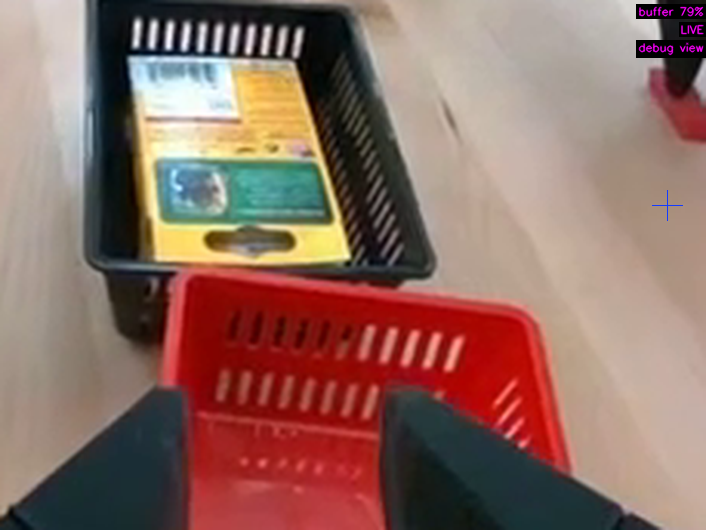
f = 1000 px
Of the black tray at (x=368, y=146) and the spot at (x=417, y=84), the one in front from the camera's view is the black tray at (x=368, y=146).
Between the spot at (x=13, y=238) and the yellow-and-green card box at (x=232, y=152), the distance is nine centimetres.
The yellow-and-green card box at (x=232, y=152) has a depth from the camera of thirty-eight centimetres.
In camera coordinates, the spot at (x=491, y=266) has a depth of forty-two centimetres.
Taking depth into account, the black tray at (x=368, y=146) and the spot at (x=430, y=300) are nine centimetres apart.
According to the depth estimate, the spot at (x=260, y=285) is thirty centimetres from the camera.
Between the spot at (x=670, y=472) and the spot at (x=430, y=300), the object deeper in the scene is the spot at (x=670, y=472).
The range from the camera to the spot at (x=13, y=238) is thirty-seven centimetres.
